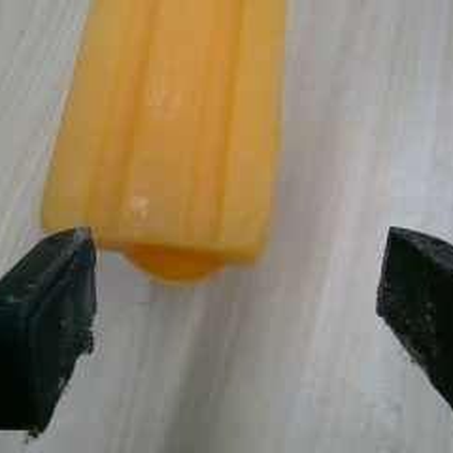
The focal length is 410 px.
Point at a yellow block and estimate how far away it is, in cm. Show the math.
Pixel: (167, 148)
Edge pixels: (63, 119), (278, 147)
Size in pixels = √((278 - 63)² + (147 - 119)²) = 217 px
Physical size ≈ 7.0 cm
Distance = focal length × physical size / size in pixels = 410 × 7.0 / 217 = 13.2 cm
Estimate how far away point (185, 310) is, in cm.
19.8
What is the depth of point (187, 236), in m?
0.121
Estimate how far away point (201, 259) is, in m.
0.130
